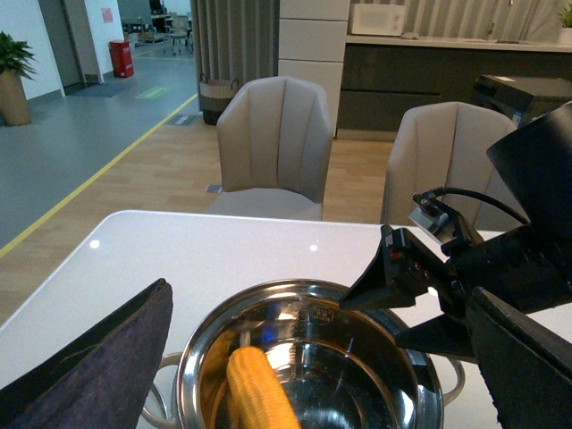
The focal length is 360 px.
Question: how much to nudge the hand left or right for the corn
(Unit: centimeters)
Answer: 3.0 to the left

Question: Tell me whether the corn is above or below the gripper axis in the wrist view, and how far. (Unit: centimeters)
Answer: 23.2 down

